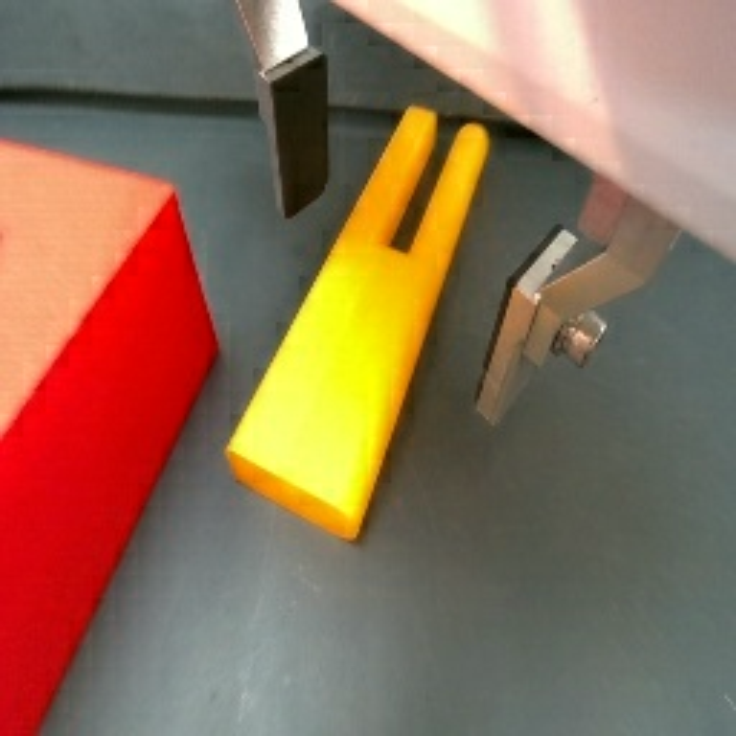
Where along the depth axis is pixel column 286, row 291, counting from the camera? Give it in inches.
Pixel column 286, row 291 sits about 6.8 inches away.

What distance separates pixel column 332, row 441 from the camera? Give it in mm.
Somewhere near 123 millimetres.

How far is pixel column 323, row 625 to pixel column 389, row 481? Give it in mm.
About 36 millimetres, straight-line.

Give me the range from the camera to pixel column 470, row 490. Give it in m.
It's 0.132 metres away.

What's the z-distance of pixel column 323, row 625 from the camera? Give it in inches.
That's 4.5 inches.

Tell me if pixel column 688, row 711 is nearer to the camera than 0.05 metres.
nope

